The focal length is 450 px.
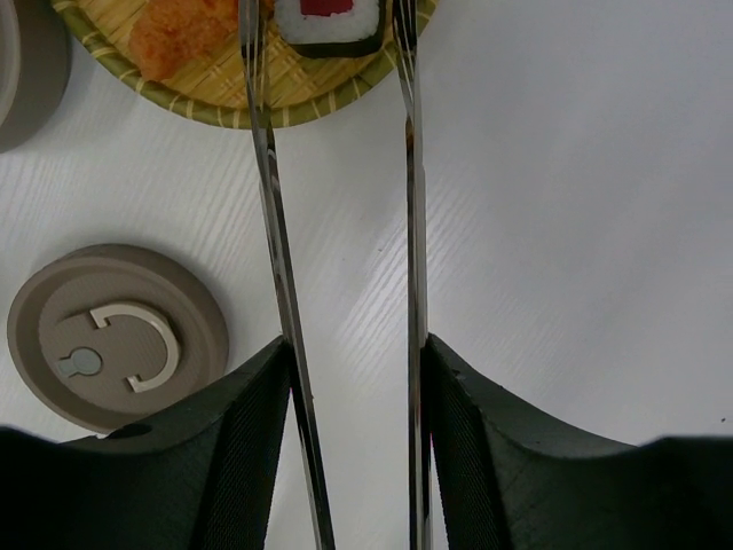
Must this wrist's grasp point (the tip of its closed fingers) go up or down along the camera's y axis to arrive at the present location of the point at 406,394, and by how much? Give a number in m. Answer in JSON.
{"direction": "down", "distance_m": 0.055}

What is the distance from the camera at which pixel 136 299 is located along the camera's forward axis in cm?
24.6

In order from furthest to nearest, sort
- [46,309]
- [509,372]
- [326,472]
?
[326,472], [509,372], [46,309]

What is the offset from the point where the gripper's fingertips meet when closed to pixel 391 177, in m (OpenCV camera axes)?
(0.017, -0.074, 0.089)

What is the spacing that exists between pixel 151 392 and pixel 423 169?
0.20m

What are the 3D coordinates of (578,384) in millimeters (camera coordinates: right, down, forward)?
(138, 69, 291)

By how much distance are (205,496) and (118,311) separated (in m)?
0.21

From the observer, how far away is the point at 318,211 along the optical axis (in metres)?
0.24

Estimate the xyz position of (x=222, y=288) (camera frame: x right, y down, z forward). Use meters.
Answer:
(-0.083, 0.005, 0.258)

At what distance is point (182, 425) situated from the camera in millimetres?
74

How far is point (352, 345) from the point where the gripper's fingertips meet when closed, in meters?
0.13

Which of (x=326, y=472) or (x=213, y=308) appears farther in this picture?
(x=326, y=472)

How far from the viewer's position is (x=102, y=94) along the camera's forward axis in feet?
0.72

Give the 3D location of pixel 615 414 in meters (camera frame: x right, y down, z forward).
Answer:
(0.168, 0.092, 0.300)

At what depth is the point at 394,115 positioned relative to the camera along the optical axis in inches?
8.91

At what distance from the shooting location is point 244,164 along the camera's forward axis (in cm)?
23.3

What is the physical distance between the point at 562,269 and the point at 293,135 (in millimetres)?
169

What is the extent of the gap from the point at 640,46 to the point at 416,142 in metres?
0.12

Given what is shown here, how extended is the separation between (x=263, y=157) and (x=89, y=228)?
0.346 feet

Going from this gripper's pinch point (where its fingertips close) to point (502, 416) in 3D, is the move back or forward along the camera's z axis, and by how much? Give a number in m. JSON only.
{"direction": "back", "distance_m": 0.069}

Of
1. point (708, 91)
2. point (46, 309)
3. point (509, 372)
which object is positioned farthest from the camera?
point (509, 372)

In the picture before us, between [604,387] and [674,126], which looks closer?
[674,126]

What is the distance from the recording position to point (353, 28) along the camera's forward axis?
0.598 ft

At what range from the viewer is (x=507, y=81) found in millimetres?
222

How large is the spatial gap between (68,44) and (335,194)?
0.14m

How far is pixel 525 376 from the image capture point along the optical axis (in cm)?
28.7

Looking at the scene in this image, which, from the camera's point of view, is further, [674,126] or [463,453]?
[674,126]
